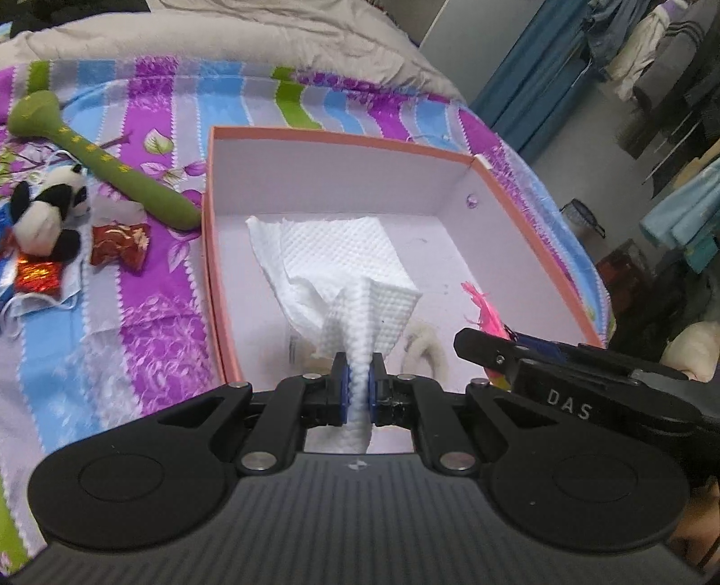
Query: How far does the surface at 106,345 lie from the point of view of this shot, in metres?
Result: about 0.222 m
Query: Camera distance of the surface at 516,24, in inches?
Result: about 60.4 in
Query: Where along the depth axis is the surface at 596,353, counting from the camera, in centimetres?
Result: about 17.0 cm
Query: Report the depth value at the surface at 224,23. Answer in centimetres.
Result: about 46.1 cm
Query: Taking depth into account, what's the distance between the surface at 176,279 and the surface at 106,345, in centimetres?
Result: about 9.8 cm
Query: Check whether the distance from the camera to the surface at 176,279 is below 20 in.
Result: yes
